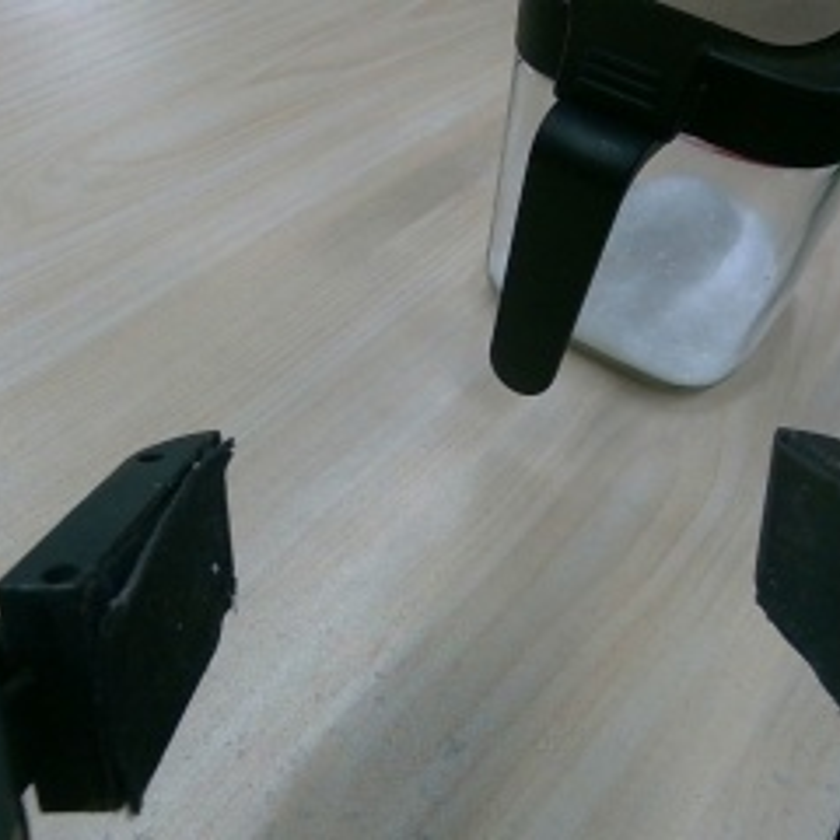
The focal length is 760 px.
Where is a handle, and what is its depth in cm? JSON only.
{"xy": [589, 148], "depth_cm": 12.8}
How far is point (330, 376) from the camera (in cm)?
19.0
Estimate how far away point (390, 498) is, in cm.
16.9
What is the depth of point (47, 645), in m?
0.065
